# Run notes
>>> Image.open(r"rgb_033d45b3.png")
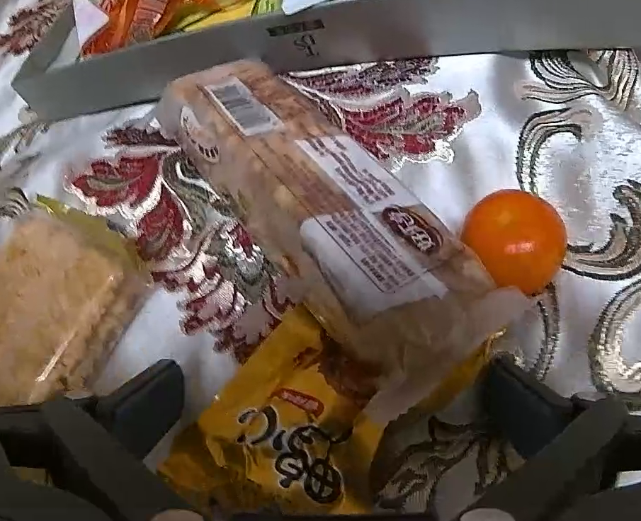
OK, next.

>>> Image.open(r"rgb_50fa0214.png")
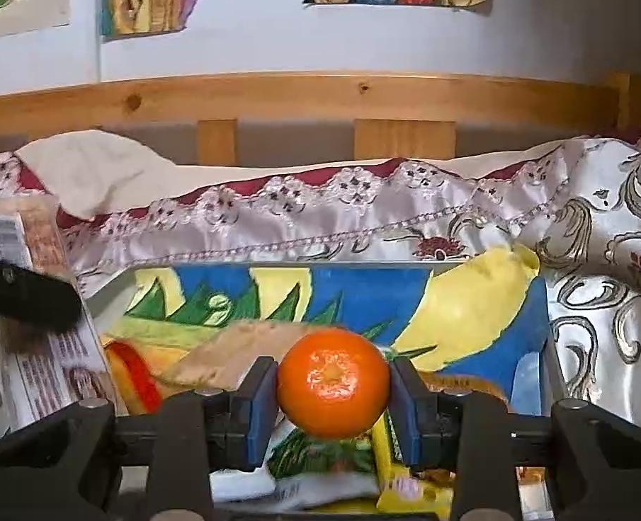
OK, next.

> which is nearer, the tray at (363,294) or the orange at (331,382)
The orange
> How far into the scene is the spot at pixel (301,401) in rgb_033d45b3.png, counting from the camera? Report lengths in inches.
5.7 inches
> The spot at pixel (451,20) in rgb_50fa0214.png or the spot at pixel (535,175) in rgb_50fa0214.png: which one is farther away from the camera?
The spot at pixel (451,20) in rgb_50fa0214.png
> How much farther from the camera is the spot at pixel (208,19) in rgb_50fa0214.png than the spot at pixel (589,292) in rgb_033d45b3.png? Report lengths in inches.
19.2 inches
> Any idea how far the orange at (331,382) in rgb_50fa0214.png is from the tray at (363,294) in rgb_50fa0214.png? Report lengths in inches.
11.7 inches
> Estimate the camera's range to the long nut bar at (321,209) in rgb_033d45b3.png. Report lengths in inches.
5.7 inches
